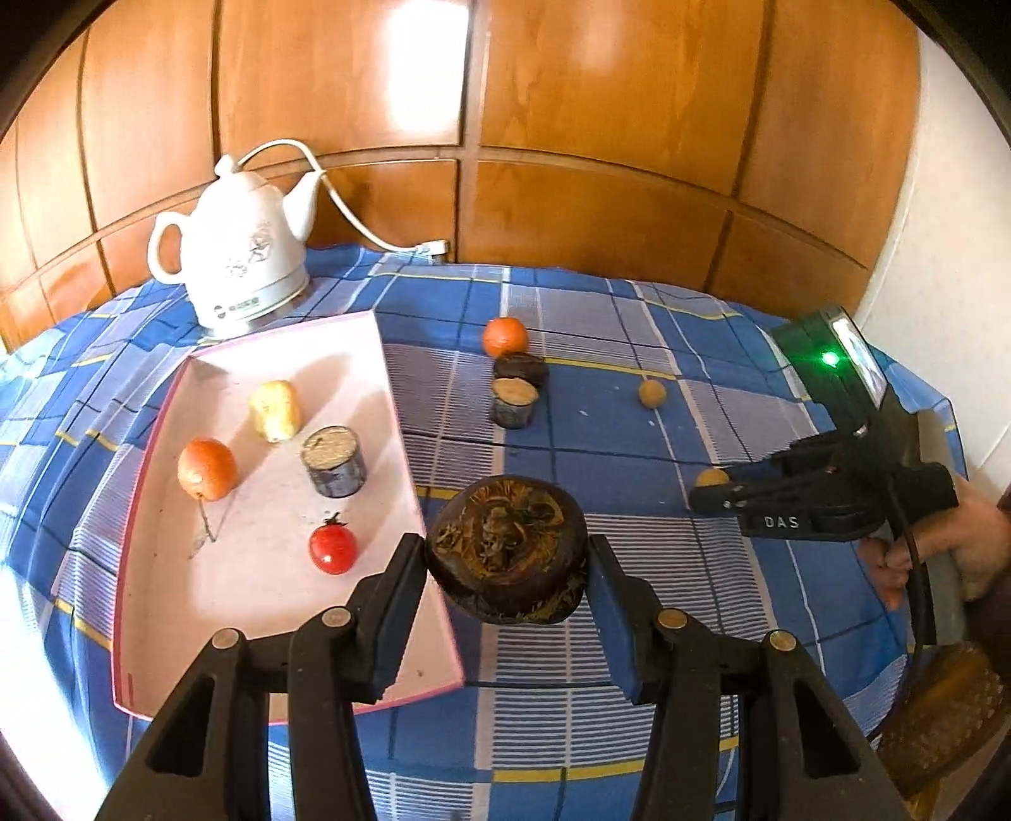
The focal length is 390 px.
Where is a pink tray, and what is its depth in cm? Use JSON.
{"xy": [363, 405], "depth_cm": 27.2}
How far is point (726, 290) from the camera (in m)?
0.527
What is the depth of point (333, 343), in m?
0.316
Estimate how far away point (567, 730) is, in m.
0.142
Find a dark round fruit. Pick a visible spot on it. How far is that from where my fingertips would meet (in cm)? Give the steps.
Where the fingertips would meet: pixel (501, 541), depth ≈ 13.1 cm
Dark round fruit: pixel (505, 549), depth ≈ 10.2 cm
Ahead = object depth − fingertip depth = 10.2 − 13.1 = -2.9 cm
Right of the fingertips ≈ 0.1 cm
Down from the fingertips ≈ -0.5 cm
Straight-line distance = √(ahead² + right² + down²) = √((-2.9)² + 0.1² + (-0.5)²) = 2.9 cm
